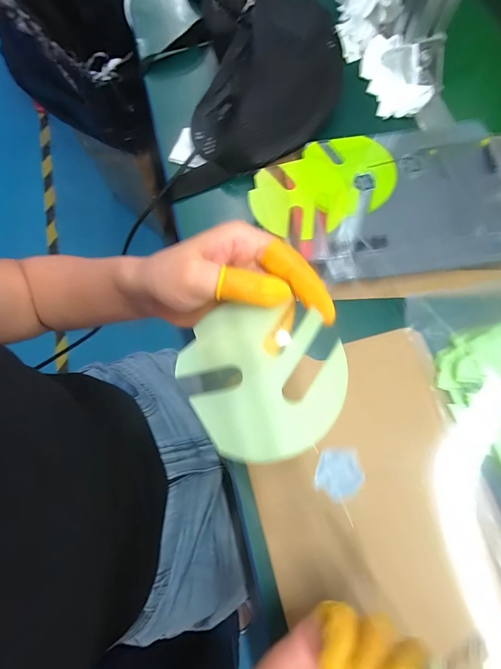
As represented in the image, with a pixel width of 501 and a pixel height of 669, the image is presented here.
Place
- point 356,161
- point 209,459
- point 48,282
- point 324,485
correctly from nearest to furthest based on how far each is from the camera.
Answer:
point 324,485
point 48,282
point 356,161
point 209,459

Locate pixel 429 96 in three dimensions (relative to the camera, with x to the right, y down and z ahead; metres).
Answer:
(0.208, -0.275, 0.374)

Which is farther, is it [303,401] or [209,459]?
[209,459]

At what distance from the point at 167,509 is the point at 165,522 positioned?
0.041ft

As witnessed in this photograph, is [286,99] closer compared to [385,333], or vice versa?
[385,333]

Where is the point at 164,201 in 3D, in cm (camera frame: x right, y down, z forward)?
(-9.5, -14.7, 35.6)

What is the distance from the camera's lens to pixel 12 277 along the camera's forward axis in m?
0.300

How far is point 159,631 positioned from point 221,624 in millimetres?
79

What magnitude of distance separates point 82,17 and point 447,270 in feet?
3.677

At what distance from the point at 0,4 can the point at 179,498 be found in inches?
41.88

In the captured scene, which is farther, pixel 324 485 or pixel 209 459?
pixel 209 459

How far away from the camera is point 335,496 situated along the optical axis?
15.8 centimetres

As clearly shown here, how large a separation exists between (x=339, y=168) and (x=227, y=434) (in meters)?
0.292

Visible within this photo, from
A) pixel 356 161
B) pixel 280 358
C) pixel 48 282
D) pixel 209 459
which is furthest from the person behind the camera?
pixel 209 459

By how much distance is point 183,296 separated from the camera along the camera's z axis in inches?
7.46

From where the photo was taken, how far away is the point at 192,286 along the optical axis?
0.603 feet

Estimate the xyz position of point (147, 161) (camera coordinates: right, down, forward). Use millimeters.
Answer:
(-254, -424, 792)

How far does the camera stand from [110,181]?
1.364 metres

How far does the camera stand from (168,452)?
36.4cm

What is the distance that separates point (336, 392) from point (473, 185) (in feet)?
0.944

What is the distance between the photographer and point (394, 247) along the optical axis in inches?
12.14

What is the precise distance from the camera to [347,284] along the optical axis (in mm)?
308

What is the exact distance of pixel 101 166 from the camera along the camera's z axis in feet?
4.366
